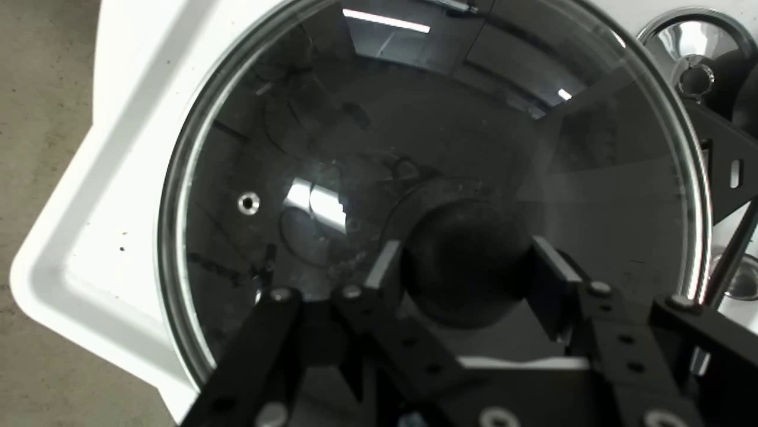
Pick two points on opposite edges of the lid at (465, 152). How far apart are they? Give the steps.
Actual size: about 23.8 cm
Endpoints: (162, 207), (683, 113)
Size in pixels = sqrt((683 - 162)^2 + (207 - 113)^2) = 529 px
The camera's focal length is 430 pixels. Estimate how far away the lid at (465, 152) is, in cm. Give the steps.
Depth = focal length * actual size / size in pixels = 430 * 23.8 / 529 = 19.3 cm
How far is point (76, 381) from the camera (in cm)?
110.1
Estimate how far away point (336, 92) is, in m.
0.202
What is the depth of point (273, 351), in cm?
9.6
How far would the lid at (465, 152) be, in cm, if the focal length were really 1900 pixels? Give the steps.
Depth = focal length * actual size / size in pixels = 1900 * 23.8 / 529 = 85.5 cm
